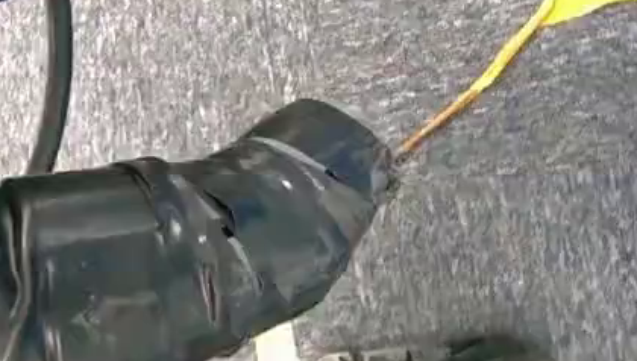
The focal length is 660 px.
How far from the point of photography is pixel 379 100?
0.37 meters

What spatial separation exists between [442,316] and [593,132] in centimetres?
13.4

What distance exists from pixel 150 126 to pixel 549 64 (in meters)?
0.24

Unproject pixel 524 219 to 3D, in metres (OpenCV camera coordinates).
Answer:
(0.115, 0.021, 0.367)

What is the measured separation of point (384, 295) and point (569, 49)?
0.17 m

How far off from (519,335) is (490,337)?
0.64 inches

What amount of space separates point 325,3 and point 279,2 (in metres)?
0.03

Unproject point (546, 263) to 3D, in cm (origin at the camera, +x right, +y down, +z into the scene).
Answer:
(12.7, 4.6, 36.8)

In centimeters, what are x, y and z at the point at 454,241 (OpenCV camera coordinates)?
(7.8, 3.5, 37.9)

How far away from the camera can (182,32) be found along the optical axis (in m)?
0.39

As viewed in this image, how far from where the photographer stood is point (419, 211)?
0.38 m

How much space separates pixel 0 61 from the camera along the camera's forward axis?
44.5 centimetres

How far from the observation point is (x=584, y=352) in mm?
370

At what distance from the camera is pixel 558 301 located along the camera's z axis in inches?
14.54

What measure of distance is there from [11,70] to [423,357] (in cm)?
32.3

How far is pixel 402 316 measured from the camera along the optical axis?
39.1 centimetres

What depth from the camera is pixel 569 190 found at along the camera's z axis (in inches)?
14.11

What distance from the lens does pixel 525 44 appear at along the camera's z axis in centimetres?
35.3
